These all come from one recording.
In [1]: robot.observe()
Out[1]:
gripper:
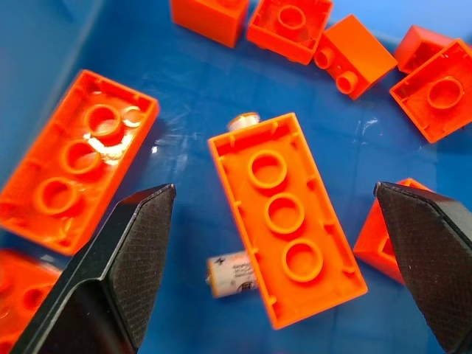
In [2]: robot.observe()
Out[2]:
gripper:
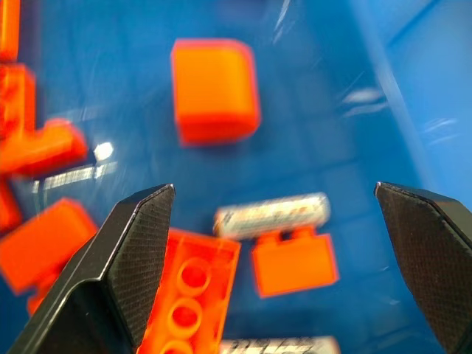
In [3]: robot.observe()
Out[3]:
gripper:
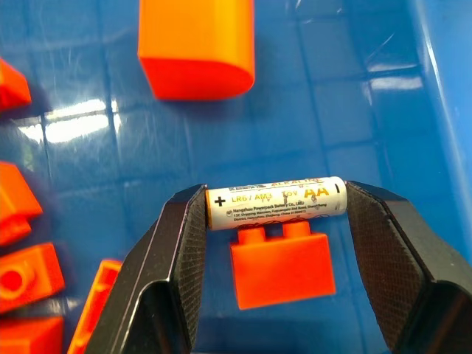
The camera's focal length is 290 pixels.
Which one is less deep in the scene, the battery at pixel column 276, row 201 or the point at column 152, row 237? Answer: the point at column 152, row 237
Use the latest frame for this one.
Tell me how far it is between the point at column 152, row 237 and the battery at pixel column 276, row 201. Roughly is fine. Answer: about 0.05 metres
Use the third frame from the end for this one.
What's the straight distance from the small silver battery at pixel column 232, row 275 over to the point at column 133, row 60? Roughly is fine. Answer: about 0.10 metres
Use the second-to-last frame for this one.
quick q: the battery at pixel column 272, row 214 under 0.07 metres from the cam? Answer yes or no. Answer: no
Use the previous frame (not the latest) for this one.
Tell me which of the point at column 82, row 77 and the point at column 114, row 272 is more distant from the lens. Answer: the point at column 82, row 77
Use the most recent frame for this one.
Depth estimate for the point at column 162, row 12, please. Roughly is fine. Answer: about 0.09 metres
